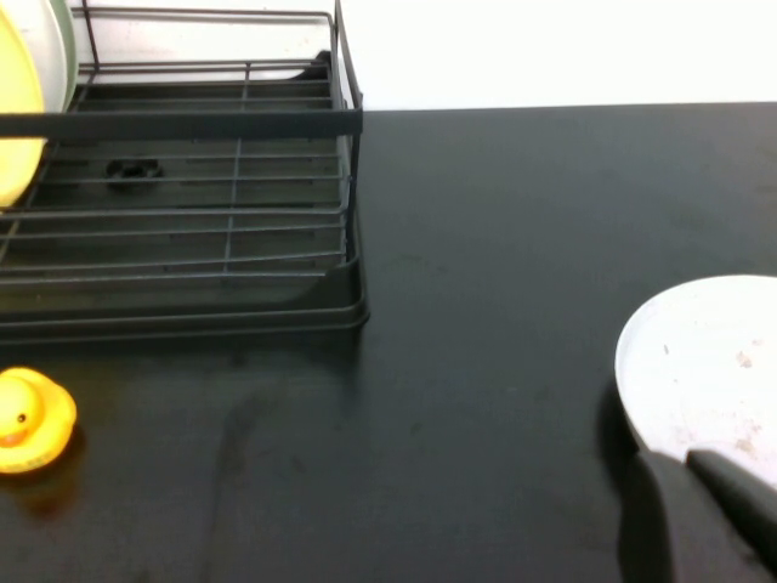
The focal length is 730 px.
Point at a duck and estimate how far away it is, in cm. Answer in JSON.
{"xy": [39, 413], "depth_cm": 34.6}
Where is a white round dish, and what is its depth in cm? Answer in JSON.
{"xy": [697, 349], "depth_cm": 43.4}
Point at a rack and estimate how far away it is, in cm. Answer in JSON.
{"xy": [187, 207], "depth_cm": 52.0}
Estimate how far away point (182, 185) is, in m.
0.541
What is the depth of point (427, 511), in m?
0.353
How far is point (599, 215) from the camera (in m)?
0.553
